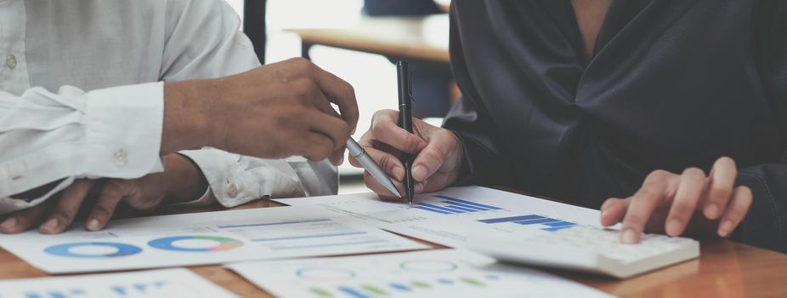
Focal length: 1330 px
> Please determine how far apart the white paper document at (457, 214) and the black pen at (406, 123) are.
0.179 m
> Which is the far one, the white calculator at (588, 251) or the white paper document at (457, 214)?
the white paper document
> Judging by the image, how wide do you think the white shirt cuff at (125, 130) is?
0.075 m
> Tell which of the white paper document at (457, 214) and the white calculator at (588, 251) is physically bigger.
the white paper document
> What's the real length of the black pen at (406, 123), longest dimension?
0.139 m
